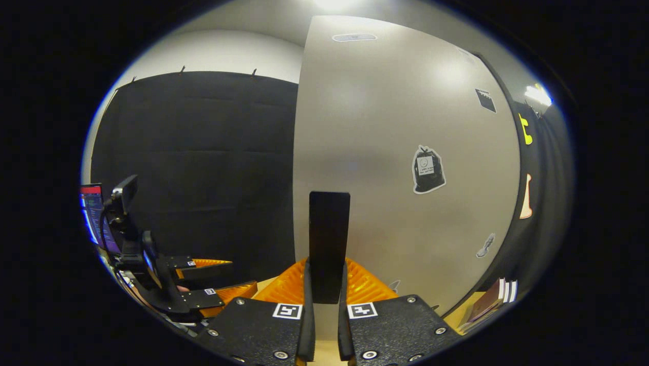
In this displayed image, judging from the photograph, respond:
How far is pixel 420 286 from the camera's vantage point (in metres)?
0.139

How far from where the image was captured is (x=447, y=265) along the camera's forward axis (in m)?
0.128

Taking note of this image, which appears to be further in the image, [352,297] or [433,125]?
[433,125]

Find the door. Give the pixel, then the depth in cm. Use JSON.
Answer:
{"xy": [386, 152], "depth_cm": 16.7}

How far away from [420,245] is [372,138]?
0.482ft

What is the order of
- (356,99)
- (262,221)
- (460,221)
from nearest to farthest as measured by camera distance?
1. (460,221)
2. (356,99)
3. (262,221)

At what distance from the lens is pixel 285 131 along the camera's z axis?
1.028 metres

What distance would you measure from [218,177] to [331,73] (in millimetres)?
879

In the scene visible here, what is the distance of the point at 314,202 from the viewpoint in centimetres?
13.4

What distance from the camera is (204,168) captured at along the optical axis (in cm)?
73.7

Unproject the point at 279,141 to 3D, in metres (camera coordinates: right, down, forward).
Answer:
(-0.294, -0.305, 1.013)

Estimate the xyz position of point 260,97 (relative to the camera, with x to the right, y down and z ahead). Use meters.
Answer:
(-0.415, -0.630, 0.872)

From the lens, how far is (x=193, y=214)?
0.692m

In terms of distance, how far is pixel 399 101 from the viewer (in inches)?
6.33

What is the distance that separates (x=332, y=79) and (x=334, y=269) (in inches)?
10.31

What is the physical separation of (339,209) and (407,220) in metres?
0.081

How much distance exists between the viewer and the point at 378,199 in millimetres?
168
